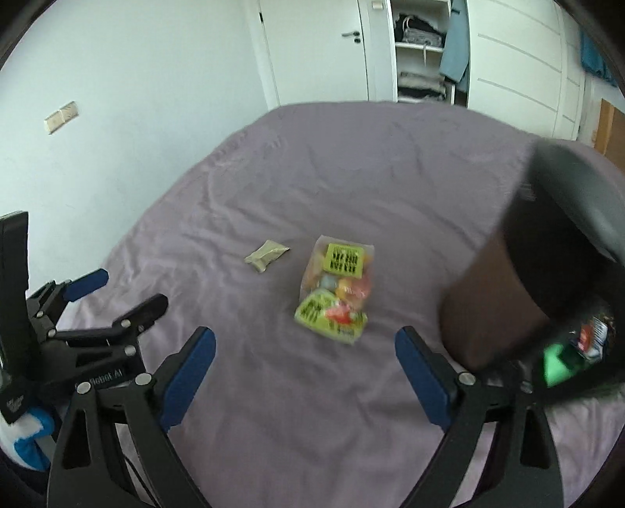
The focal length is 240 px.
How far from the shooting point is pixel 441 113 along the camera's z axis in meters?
0.716

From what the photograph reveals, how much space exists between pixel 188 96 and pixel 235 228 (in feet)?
4.326

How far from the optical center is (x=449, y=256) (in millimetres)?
306

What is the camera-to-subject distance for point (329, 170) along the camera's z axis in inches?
19.37

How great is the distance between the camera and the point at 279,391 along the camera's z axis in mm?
225

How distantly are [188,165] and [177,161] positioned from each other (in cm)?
9.6

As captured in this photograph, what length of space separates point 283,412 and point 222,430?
73mm

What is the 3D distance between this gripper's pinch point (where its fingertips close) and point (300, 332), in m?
0.147

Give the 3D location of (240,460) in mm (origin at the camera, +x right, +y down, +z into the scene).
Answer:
(-67, 206, 175)

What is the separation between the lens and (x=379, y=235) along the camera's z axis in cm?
35.0

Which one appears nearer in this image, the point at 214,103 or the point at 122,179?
the point at 122,179

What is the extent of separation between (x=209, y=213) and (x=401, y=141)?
1.686 feet

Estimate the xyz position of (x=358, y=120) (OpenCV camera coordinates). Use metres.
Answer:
(0.178, -0.474, 0.703)

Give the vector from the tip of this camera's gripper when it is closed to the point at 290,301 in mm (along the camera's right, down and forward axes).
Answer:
(-21, 16, 168)

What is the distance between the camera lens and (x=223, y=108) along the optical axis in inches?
55.56

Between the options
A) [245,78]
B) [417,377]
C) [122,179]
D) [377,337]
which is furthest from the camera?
[245,78]

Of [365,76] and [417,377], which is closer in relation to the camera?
[417,377]

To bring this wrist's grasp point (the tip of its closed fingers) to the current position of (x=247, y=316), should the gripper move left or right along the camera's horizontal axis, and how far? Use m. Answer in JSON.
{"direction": "left", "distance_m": 0.076}

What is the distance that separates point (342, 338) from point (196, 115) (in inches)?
61.87

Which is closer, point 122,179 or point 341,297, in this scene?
point 341,297

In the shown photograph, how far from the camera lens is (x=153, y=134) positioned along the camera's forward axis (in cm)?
97.3

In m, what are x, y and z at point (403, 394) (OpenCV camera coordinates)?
(0.100, 0.139, 0.204)

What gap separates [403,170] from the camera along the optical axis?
45.9 cm

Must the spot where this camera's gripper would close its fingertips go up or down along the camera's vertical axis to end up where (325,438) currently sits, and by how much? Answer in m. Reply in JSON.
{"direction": "down", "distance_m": 0.138}

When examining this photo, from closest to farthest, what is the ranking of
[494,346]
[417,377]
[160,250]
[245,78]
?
1. [417,377]
2. [494,346]
3. [160,250]
4. [245,78]

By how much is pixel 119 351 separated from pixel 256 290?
21.1cm

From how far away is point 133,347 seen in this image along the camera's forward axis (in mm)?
122
